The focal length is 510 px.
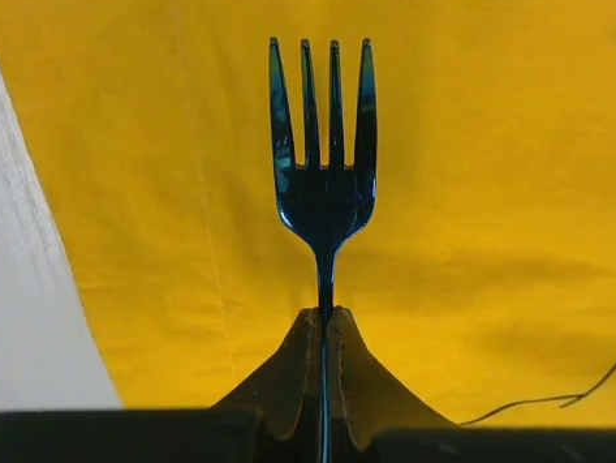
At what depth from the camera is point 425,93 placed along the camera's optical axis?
13.9 cm

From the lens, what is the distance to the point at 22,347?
17.4cm

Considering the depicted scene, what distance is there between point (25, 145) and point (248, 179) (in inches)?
2.36

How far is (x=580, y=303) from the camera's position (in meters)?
0.182

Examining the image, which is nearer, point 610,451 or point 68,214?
point 610,451

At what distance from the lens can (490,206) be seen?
0.522ft

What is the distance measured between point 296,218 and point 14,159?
0.263ft

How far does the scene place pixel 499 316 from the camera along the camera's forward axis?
7.17 inches

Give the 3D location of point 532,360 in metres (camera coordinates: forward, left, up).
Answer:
(0.196, -0.089, -0.051)

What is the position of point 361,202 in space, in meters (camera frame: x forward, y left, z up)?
(0.125, -0.013, 0.007)

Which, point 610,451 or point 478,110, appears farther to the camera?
point 478,110

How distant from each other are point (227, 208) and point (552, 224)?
0.344ft

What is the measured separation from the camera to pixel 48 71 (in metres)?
0.130

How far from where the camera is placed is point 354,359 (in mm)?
100

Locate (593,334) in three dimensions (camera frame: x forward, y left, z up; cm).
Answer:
(19.1, -11.0, -4.0)

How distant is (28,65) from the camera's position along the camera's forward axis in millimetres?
128

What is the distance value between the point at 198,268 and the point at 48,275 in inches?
1.84

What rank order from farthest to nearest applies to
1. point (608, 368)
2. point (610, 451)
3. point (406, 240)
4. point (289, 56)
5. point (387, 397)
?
point (608, 368)
point (406, 240)
point (289, 56)
point (387, 397)
point (610, 451)

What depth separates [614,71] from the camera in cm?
14.0

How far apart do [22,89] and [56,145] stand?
0.016 metres

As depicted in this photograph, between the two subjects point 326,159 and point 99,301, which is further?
point 99,301

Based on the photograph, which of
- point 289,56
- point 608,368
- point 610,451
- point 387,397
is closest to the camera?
point 610,451

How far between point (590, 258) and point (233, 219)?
12.2cm
